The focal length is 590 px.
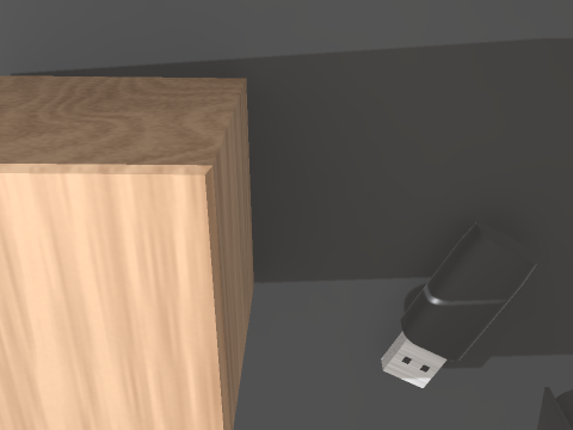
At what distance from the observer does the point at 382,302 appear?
0.144m

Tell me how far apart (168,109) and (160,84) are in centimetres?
1.7

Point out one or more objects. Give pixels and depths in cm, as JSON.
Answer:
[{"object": "cube", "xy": [91, 253], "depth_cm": 8.2}]

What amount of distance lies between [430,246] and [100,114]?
0.078 m

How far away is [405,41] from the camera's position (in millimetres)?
116

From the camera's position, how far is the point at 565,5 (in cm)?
11.2

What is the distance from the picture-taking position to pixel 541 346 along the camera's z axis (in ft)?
0.486

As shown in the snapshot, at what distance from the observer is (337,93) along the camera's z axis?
0.121 metres

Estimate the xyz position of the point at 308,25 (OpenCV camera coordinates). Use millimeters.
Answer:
(4, -37, 115)

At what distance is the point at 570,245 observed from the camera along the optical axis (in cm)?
13.5

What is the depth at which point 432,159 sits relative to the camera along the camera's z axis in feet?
0.416

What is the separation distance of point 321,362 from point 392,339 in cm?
1.9

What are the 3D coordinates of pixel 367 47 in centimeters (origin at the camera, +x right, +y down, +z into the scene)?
(1.6, -3.3, 11.7)

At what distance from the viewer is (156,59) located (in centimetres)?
11.9
